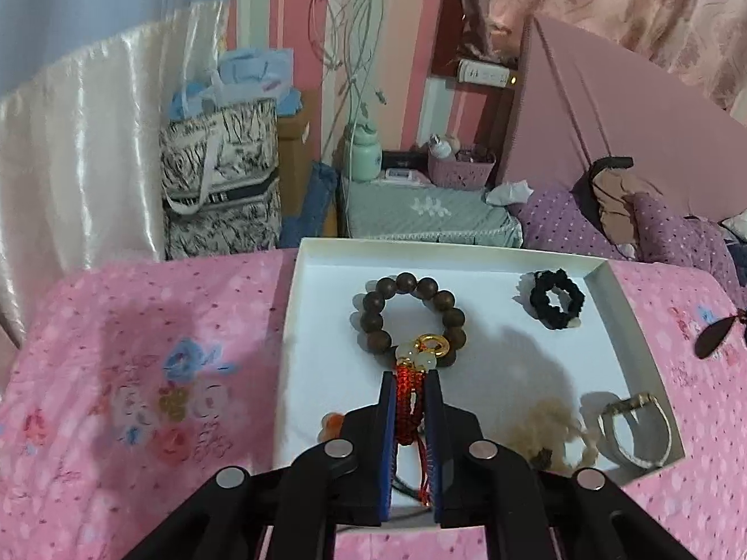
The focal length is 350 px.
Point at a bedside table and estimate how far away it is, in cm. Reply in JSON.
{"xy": [426, 208], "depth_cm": 92.2}
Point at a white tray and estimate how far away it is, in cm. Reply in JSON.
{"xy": [290, 344], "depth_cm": 25.4}
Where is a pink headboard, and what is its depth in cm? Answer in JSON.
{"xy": [625, 117], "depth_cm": 86.3}
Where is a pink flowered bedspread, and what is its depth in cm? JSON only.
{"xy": [142, 406], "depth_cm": 19.4}
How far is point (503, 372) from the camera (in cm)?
28.5
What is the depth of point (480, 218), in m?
0.929
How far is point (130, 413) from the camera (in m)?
0.194
